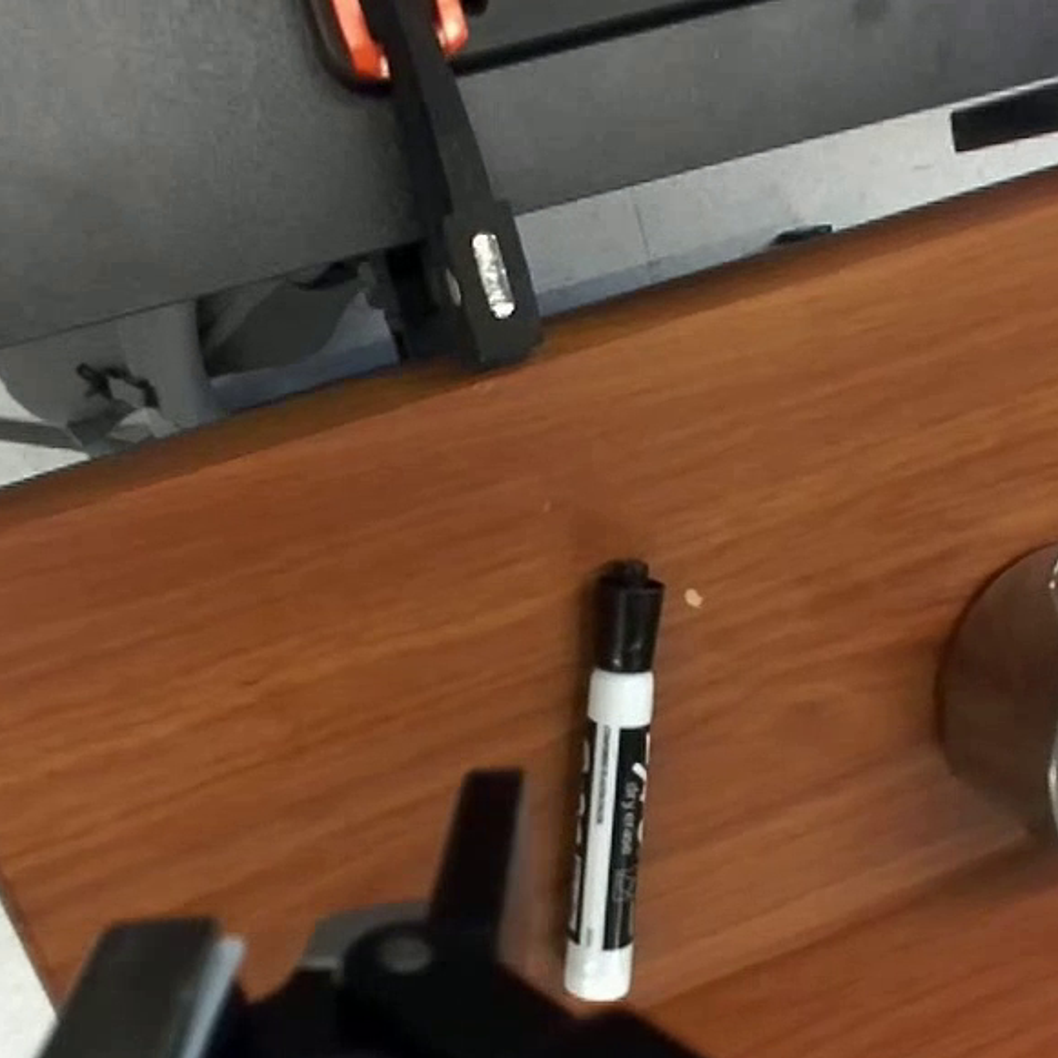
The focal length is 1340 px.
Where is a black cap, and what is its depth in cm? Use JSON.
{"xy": [629, 598], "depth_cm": 34.7}
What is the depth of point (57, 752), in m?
0.330
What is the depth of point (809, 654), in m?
0.383
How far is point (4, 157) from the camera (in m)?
0.314
